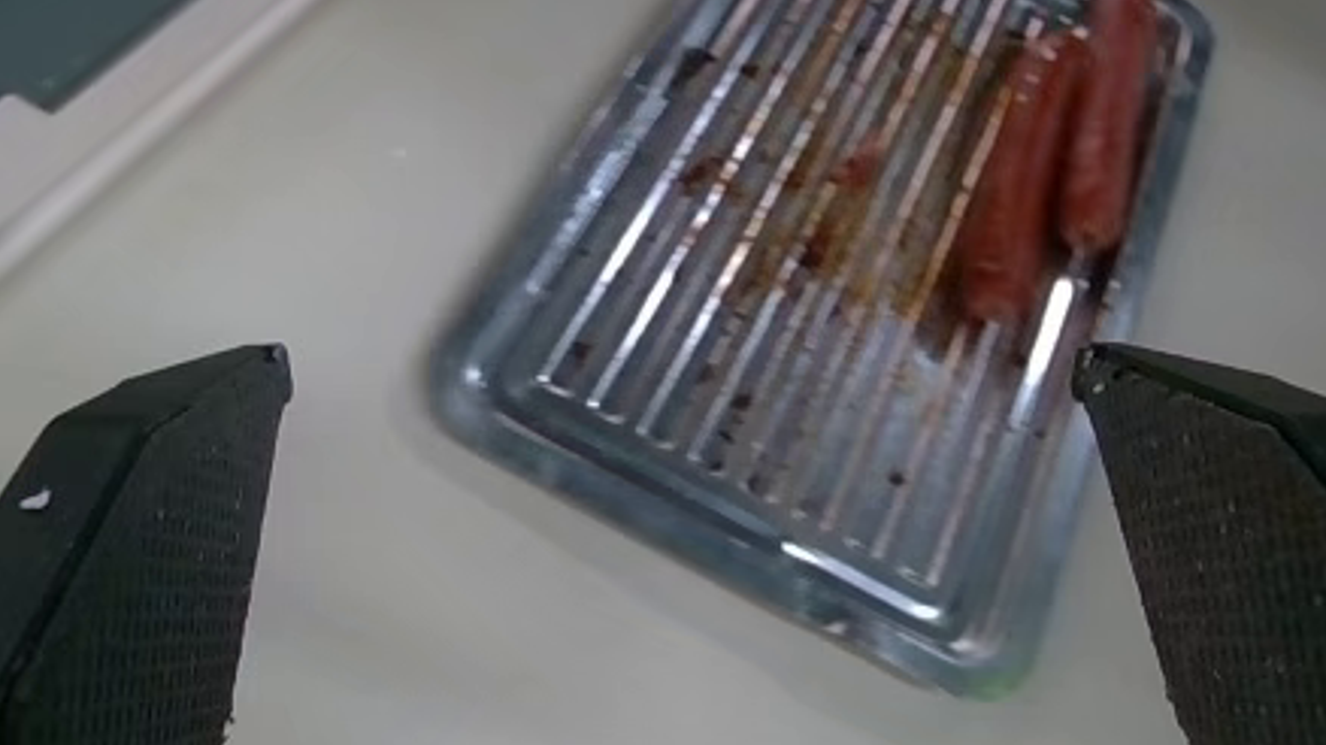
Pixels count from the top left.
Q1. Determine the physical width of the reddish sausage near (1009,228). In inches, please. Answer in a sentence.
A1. The physical width of the reddish sausage near (1009,228) comes out to 0.7 inches.

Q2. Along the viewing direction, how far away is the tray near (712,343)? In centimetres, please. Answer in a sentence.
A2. Seen from the camera, the tray near (712,343) lies at a depth of 26.9 centimetres.

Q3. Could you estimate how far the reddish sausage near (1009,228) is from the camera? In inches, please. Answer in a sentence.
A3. From where the picture was taken, the reddish sausage near (1009,228) is about 11.2 inches away.

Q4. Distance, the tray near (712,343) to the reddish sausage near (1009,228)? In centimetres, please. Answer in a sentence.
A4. A straight line from the tray near (712,343) to the reddish sausage near (1009,228) would be 7.9 centimetres long.

